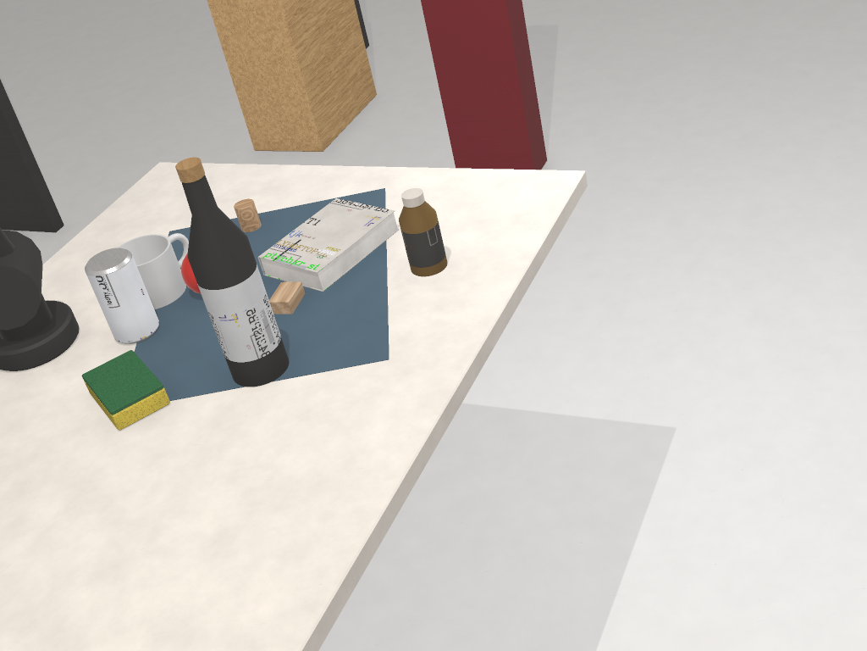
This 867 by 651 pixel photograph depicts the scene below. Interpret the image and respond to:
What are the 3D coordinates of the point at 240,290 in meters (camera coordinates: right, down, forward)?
(-0.233, -0.042, 1.391)

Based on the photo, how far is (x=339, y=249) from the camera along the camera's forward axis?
1645 mm

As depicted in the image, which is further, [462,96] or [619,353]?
[462,96]

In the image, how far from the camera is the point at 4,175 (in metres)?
3.868

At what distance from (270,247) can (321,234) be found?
0.077m

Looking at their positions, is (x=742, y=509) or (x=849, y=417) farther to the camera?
(x=849, y=417)

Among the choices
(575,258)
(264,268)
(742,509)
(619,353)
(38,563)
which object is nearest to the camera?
(38,563)

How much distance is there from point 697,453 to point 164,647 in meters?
1.550

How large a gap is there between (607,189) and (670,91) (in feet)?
2.157

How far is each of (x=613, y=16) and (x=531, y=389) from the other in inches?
91.34

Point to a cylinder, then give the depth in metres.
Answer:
(247, 215), 1.798 metres

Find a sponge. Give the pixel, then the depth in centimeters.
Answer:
(125, 389), 146.3 centimeters

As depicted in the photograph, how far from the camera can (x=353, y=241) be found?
1657 millimetres

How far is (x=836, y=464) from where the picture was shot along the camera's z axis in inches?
92.22

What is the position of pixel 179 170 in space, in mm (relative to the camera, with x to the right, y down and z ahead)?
(-292, -177, 1322)

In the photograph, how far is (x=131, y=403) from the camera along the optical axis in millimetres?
1440

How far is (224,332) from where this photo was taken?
1.424 m

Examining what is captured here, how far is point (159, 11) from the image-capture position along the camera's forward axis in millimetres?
5798

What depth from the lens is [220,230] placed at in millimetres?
1360
